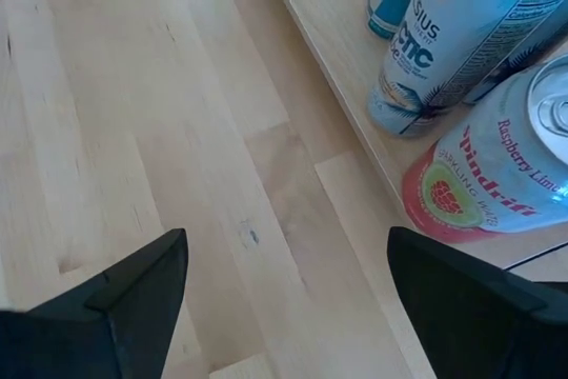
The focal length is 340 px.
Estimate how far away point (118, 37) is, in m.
0.35
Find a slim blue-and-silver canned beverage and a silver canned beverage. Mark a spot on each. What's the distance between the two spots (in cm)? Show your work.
Slim blue-and-silver canned beverage: at (457, 37), depth ≈ 15.6 cm
Silver canned beverage: at (497, 182), depth ≈ 14.2 cm
Difference across the image ≈ 6.8 cm
Depth difference = 15.6 − 14.2 = 1.4 cm
Distance = √(difference across the image² + depth difference²) = √(6.8² + 1.4²) = 6.9 cm
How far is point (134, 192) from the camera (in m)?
0.30
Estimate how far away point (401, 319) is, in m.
0.26
